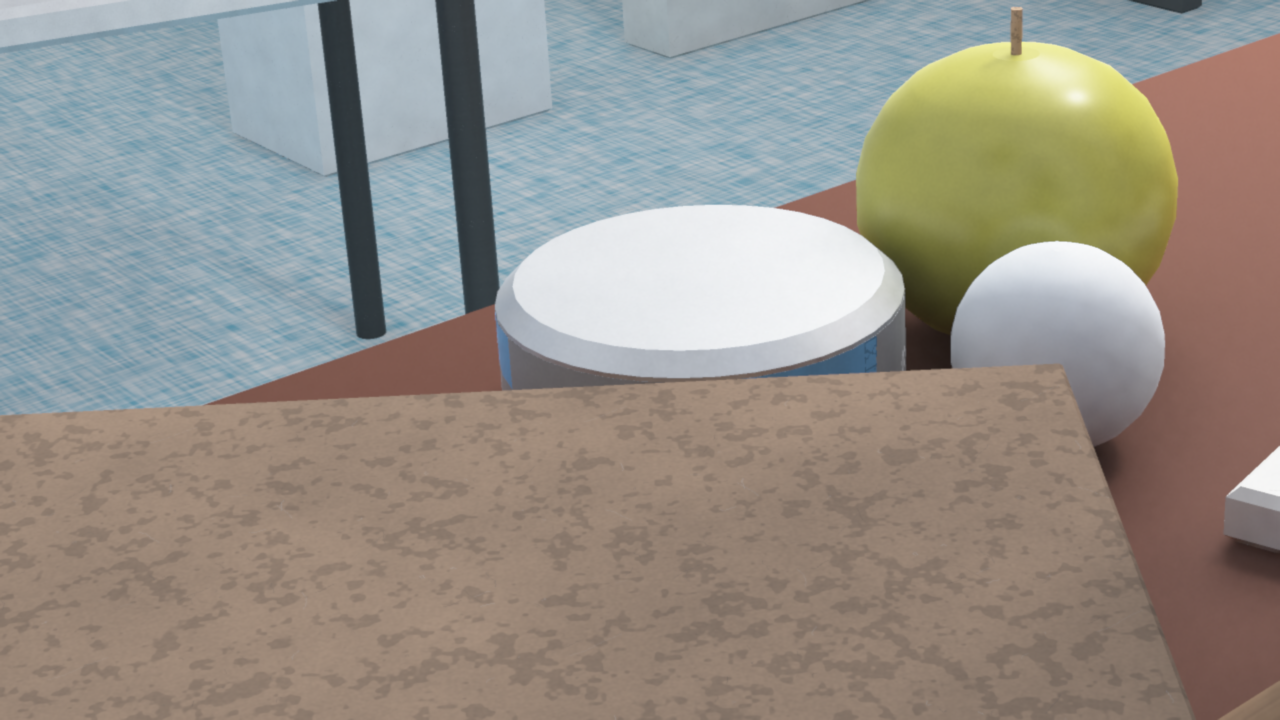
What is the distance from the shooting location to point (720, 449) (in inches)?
15.07

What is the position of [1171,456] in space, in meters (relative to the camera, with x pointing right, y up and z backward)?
(0.108, -0.020, -0.476)

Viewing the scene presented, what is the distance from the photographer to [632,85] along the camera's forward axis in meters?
2.791

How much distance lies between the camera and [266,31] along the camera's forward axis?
256.2cm

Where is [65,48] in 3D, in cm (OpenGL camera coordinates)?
(-75.0, 40.7, -306.3)

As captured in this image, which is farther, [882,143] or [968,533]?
[882,143]

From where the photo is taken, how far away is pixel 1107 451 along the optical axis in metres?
0.479

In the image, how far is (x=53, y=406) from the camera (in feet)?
6.781

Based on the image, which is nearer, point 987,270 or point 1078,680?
point 1078,680

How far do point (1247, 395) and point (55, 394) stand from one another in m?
1.718

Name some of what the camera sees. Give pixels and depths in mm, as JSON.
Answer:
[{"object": "ball", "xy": [1068, 328], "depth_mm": 454}]

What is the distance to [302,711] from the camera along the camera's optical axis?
31.9 centimetres

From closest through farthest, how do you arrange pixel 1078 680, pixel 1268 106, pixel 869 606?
pixel 1078 680
pixel 869 606
pixel 1268 106

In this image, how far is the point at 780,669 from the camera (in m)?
0.322

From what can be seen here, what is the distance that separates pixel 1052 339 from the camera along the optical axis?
0.455 metres

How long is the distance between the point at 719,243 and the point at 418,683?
0.641 feet

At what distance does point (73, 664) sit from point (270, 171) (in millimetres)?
2293

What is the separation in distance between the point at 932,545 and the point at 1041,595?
21 millimetres
